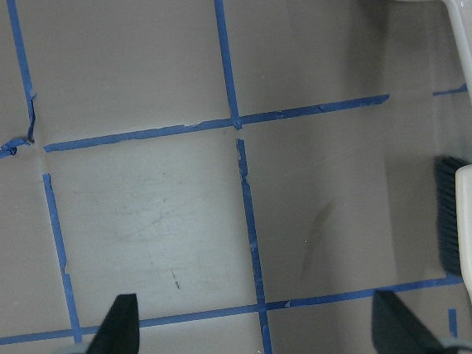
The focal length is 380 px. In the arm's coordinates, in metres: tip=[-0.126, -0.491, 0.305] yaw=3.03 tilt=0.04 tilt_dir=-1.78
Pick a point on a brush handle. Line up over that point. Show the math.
Brush handle: pixel (469, 176)
Where the gripper would land: (233, 194)
Offset right in the picture ≈ 0.254 m
Offset up in the picture ≈ 0.023 m
Picture right, in the arm's axes = (cos(yaw), sin(yaw)) = (cos(3.03), sin(3.03)) = (-0.994, 0.111)
Picture up, in the arm's axes = (-sin(yaw), cos(yaw)) = (-0.111, -0.994)
Move = offset right × picture right + offset up × picture up = 0.254 × (-0.994, 0.111) + 0.023 × (-0.111, -0.994) = (-0.255, 0.005) m
Goal = tip + move = (-0.126, -0.491) + (-0.255, 0.005) = (-0.381, -0.486) m
Length of the move = √((-0.255)² + 0.005²) = 0.255 m
Lined up before the move (within 0.02 m)? 0.255 ≥ 0.02, so no
